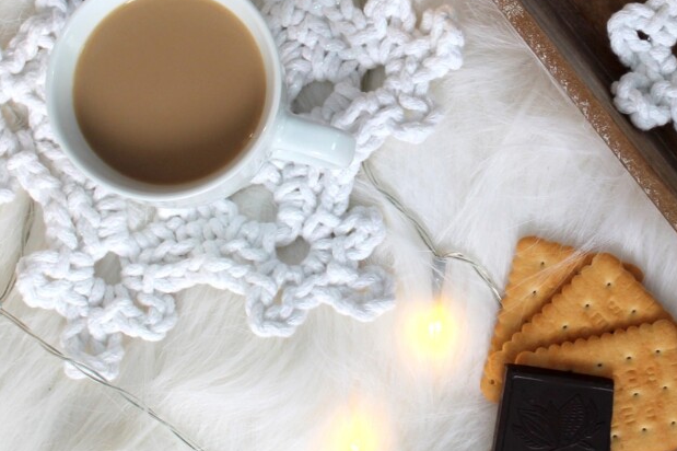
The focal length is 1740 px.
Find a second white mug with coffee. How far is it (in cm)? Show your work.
Position in the image: (175, 91)
Endpoints: (57, 41), (349, 164)
Size in pixels = √((349 - 57)² + (164 - 41)²) = 317 px
Real size ≈ 10.9 cm
Depth = focal length · real size / size in pixels = 1740 · 10.9 / 317 = 59.8 cm
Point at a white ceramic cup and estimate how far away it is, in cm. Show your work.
Position in the image: (272, 115)
Endpoints: (57, 38), (349, 164)
Size in pixels = √((349 - 57)² + (164 - 38)²) = 318 px
Real size ≈ 10.9 cm
Depth = focal length · real size / size in pixels = 1740 · 10.9 / 318 = 59.6 cm
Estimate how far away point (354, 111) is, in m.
0.648
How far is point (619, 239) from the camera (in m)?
0.664
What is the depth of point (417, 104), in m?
0.657
